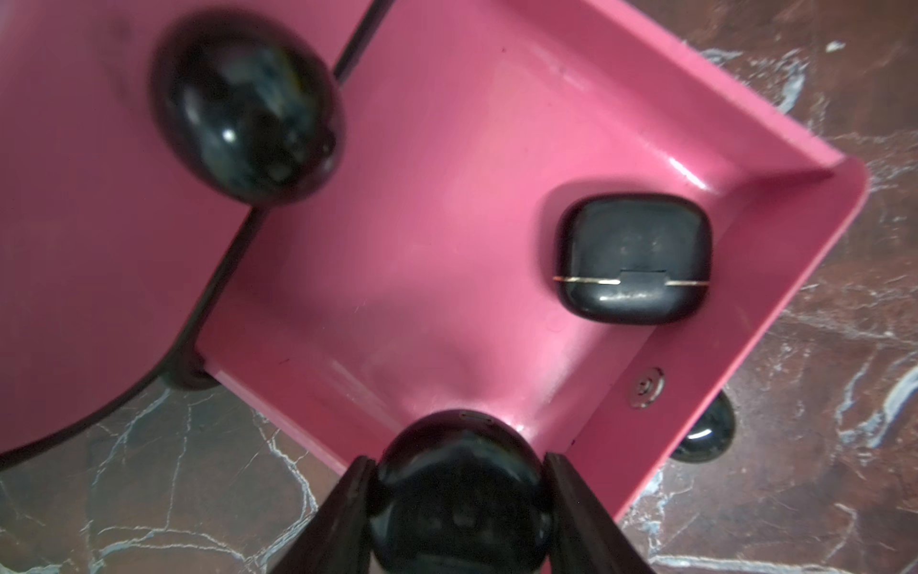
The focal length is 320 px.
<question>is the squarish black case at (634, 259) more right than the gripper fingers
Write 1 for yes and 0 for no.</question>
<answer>1</answer>
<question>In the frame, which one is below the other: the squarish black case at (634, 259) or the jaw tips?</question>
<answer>the jaw tips</answer>
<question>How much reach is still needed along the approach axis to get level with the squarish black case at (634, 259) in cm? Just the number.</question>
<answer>3.8</answer>
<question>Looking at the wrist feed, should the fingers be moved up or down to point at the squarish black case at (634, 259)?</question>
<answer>up</answer>
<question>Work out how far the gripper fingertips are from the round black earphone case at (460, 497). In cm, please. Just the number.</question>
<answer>2.6</answer>
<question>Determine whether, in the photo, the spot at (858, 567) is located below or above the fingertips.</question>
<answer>below</answer>
